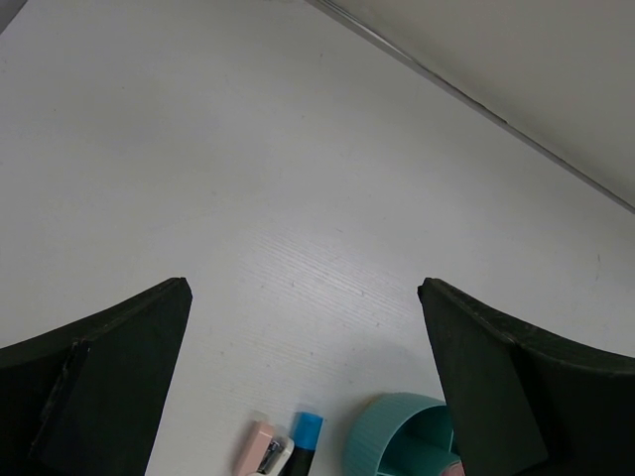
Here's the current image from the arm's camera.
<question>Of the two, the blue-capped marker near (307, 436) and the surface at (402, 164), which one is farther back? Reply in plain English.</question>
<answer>Of the blue-capped marker near (307, 436) and the surface at (402, 164), the camera is farther from the surface at (402, 164).</answer>
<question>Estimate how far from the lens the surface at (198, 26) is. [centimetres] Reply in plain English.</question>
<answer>From where the picture was taken, the surface at (198, 26) is about 45.8 cm away.</answer>
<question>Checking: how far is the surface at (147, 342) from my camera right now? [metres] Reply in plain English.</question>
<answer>The surface at (147, 342) has a depth from the camera of 0.114 m.</answer>
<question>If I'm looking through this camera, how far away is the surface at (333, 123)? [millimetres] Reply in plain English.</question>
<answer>The surface at (333, 123) sits 499 mm from the camera.</answer>
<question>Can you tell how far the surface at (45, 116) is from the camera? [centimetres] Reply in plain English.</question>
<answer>In camera coordinates, the surface at (45, 116) has a depth of 38.3 cm.</answer>
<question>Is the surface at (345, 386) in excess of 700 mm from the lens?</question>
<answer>no</answer>
